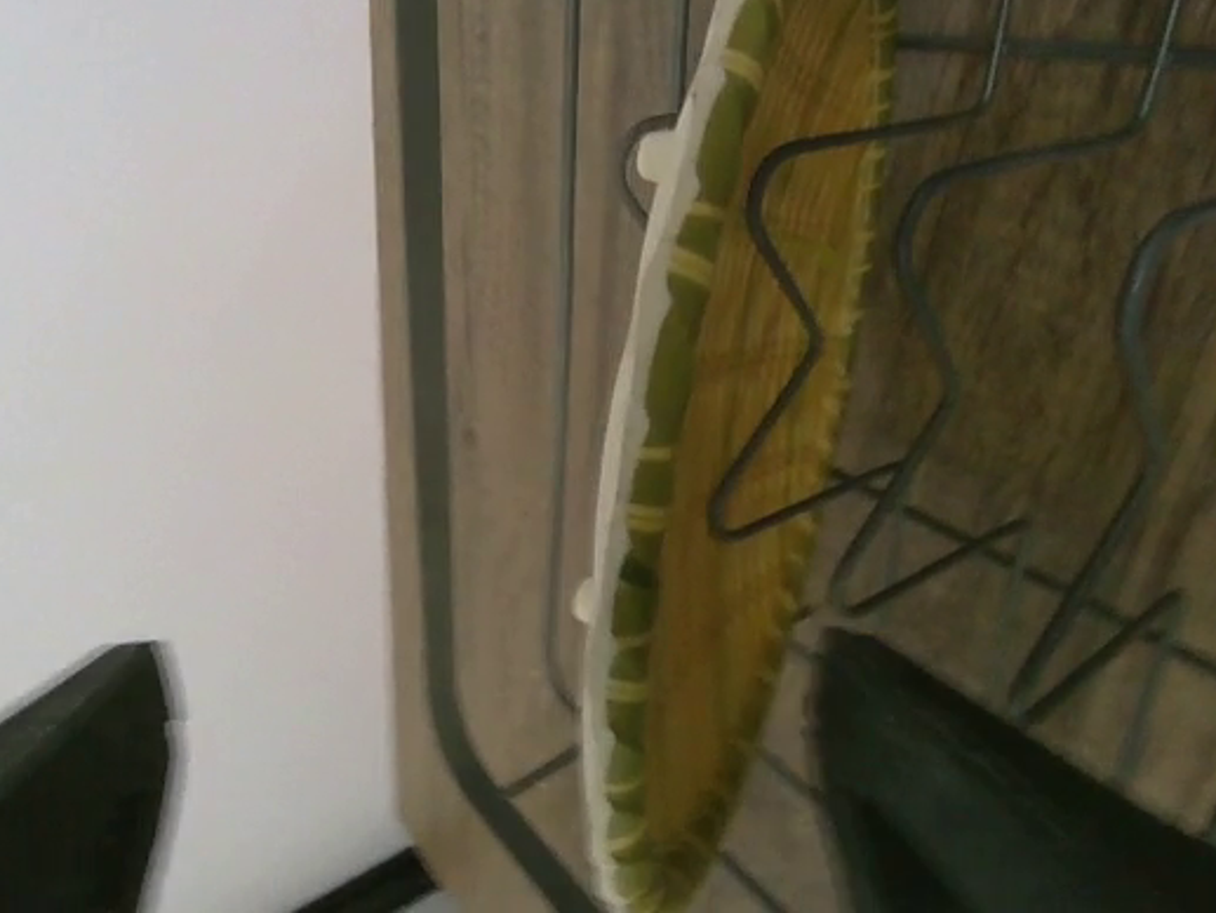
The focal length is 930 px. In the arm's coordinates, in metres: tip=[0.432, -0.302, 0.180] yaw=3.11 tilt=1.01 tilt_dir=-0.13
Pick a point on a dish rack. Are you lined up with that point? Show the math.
Dish rack: at (1031, 700)
Where the gripper would land, going straight down: (569, 659)
Gap right in the picture ≈ -0.020 m, ignoring height (the point only appears right of the landing spot because of the viewpoint)
Gap up in the picture ≈ -0.096 m
Picture right, in the arm's axes = (cos(yaw), sin(yaw)) = (cos(3.11), sin(3.11)) = (-1.000, 0.032)
Picture up, in the arm's axes = (-sin(yaw), cos(yaw)) = (-0.032, -1.000)
Move = gap right × picture right + gap up × picture up = -0.020 × (-1.000, 0.032) + (-0.096) × (-0.032, -1.000) = (0.023, 0.095) m
Target = tip + move = (0.432, -0.302) + (0.023, 0.095) = (0.455, -0.207) m
Distance to move = √(0.023² + 0.095²) = 0.098 m
Lined up (within 0.02 m)? 0.098 ≥ 0.02, so no
